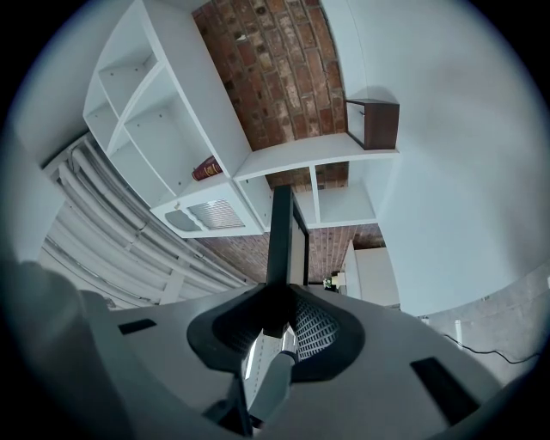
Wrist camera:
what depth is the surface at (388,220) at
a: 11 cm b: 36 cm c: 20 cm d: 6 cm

b

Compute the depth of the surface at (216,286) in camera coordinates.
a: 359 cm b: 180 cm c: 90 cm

b

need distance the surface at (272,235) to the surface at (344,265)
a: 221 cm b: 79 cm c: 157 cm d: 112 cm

c

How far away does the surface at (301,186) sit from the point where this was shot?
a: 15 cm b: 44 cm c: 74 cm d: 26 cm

c

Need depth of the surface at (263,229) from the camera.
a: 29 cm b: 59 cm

b

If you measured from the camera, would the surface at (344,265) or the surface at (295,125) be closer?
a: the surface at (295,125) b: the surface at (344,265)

a

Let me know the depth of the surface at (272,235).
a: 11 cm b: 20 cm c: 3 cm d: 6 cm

a

